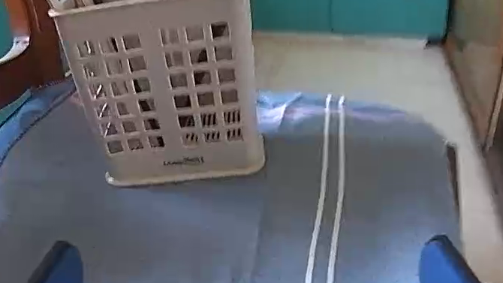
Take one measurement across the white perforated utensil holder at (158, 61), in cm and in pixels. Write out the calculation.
Physical span ≈ 13.1 cm
Edges: (74, 79), (253, 59)
Span in pixels = √((253 − 74)² + (79 − 59)²) = 180 px
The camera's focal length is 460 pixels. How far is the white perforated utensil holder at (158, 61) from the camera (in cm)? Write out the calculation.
Distance from the camera = focal length × physical span / span in pixels = 460 × 13.1 / 180 = 33.5 cm
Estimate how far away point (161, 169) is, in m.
0.36
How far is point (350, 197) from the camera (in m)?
0.32
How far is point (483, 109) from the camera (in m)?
1.09
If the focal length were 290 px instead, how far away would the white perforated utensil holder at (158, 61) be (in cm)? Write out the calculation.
Distance from the camera = focal length × physical span / span in pixels = 290 × 13.1 / 180 = 21.1 cm
